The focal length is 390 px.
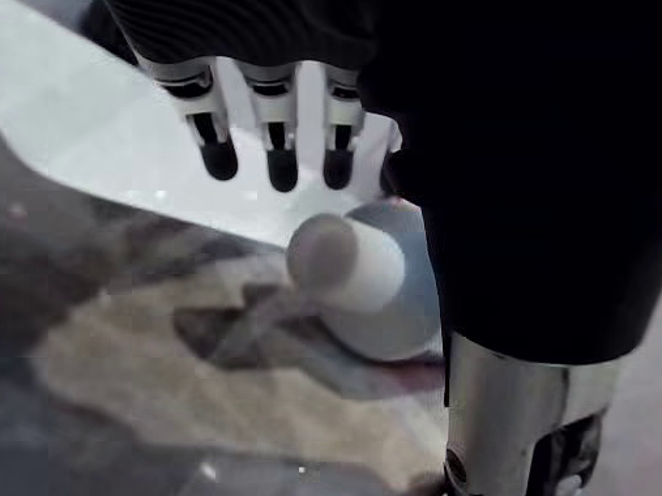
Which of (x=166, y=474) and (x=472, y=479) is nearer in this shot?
(x=472, y=479)

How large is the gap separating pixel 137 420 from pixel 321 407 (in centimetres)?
6.1

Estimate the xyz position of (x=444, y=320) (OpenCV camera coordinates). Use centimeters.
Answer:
(1.9, 1.2, 6.6)

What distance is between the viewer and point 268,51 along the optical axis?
8.1 centimetres

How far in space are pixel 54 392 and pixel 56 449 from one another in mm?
20

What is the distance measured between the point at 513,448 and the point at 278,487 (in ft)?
0.296

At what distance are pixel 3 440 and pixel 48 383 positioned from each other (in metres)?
0.021

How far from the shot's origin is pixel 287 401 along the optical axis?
0.117m

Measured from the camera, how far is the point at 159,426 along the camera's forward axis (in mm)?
126

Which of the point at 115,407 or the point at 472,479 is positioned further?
the point at 115,407

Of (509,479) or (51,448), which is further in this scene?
(51,448)

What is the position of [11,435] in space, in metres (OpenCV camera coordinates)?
(-0.087, 0.051, 0.102)

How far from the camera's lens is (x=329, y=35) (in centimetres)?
7.5

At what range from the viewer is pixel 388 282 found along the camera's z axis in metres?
0.110

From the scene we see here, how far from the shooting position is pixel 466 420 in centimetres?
6.9

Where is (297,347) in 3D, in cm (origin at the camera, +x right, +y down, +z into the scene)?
(-1.1, 3.2, 12.5)

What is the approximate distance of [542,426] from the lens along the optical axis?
0.206 ft

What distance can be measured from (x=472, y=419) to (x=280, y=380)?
0.067 meters

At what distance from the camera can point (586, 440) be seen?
0.070m

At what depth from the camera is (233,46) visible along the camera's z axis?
8.0 centimetres

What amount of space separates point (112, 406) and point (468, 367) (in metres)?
0.115
